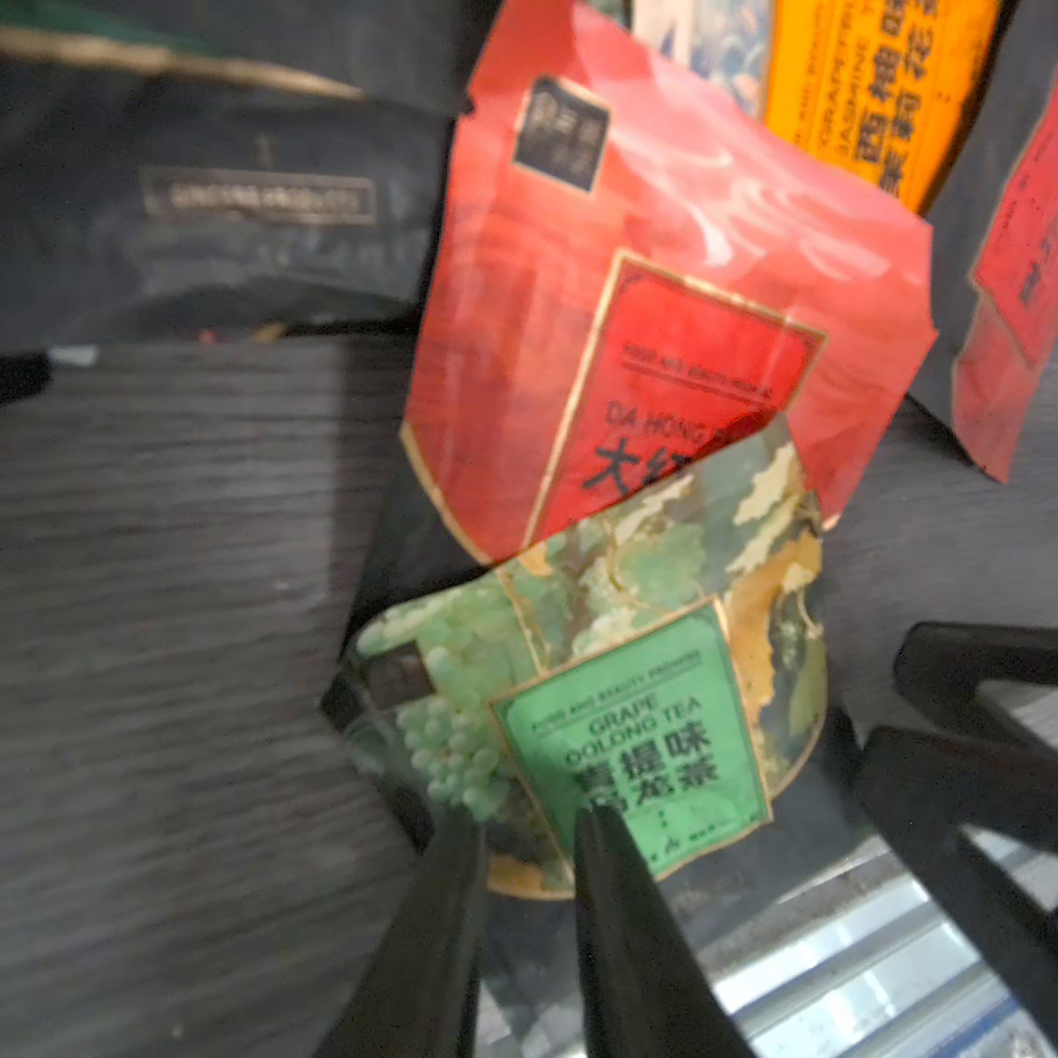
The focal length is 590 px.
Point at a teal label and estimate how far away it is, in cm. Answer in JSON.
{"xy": [624, 733], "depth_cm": 8.5}
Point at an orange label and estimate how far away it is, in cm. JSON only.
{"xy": [695, 358], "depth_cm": 7.6}
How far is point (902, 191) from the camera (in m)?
0.09
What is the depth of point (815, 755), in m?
0.10
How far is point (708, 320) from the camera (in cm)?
7.5
